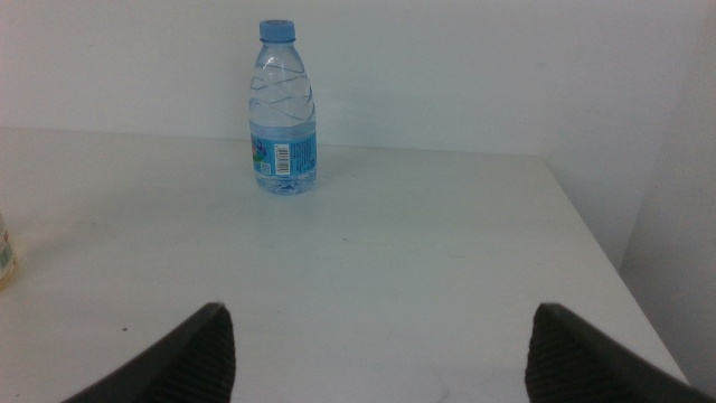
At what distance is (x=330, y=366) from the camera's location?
32.0cm

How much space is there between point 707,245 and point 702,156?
9.8 centimetres

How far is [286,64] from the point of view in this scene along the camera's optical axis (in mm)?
472

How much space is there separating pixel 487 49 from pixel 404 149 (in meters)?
0.156

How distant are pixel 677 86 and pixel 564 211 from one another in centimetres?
23.5

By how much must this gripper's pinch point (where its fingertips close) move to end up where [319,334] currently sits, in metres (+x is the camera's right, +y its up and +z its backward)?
(-0.033, -0.059, -0.228)

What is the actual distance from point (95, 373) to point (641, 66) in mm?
623

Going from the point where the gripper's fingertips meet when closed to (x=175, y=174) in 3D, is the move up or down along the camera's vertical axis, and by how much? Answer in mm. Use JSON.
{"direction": "up", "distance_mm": 62}

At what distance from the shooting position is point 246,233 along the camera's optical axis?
46.0 centimetres

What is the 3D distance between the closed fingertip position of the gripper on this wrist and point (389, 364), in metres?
0.216

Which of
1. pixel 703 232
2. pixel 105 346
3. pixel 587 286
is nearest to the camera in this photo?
pixel 105 346

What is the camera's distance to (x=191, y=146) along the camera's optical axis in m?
0.636

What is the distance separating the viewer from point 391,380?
1.020 ft

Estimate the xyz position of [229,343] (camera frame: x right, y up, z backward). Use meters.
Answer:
(-0.029, -0.032, -0.115)

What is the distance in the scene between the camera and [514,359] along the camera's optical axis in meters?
0.328

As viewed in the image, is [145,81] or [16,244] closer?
[16,244]

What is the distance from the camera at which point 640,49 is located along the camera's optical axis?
0.583m

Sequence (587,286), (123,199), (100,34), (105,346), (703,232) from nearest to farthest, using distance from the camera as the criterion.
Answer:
1. (105,346)
2. (587,286)
3. (123,199)
4. (703,232)
5. (100,34)

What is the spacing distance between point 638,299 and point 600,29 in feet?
1.163

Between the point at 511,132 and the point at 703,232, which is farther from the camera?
the point at 511,132

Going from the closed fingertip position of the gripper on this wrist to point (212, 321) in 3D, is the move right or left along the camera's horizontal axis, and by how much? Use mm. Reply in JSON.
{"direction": "left", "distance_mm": 36}

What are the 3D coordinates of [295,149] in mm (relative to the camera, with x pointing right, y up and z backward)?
(-62, 52, -504)

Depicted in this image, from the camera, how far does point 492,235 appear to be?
47.2 cm

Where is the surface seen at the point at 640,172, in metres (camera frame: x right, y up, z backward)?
(0.365, 0.037, -0.658)

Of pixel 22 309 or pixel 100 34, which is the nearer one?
pixel 22 309

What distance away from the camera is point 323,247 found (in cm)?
44.4

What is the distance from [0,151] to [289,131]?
14.09 inches
